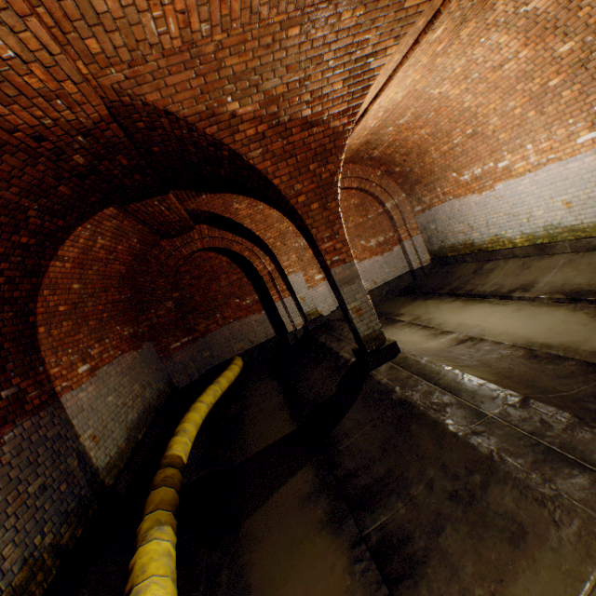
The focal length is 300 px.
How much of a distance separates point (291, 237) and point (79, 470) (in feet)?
24.6

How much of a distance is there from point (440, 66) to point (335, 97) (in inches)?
117

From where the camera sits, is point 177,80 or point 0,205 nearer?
point 177,80

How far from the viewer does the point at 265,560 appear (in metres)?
3.12

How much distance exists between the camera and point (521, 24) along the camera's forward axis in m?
4.51

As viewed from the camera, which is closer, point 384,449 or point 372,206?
point 384,449

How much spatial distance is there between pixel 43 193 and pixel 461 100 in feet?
24.8

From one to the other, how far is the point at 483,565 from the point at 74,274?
6629mm

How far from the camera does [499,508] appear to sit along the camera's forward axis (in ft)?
7.50

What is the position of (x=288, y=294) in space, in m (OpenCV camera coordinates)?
(-0.32, -0.11, 9.67)

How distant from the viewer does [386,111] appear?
6.35m

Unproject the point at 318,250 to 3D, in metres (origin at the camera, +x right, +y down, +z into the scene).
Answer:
(0.34, -0.80, 5.05)

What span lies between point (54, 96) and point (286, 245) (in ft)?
22.8

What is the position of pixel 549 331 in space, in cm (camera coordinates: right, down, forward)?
(400, 53, 473)

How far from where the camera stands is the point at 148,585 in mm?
2545

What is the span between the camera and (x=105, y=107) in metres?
2.85

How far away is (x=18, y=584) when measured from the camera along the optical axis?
285 cm

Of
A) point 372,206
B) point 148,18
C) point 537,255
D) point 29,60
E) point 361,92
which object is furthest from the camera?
point 372,206

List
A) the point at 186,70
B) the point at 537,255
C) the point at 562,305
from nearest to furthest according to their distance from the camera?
the point at 186,70, the point at 562,305, the point at 537,255

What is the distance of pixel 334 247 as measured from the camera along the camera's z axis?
4945mm

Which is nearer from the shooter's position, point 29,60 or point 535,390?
point 29,60

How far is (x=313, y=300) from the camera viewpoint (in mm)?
9828

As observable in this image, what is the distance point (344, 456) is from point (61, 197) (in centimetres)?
508
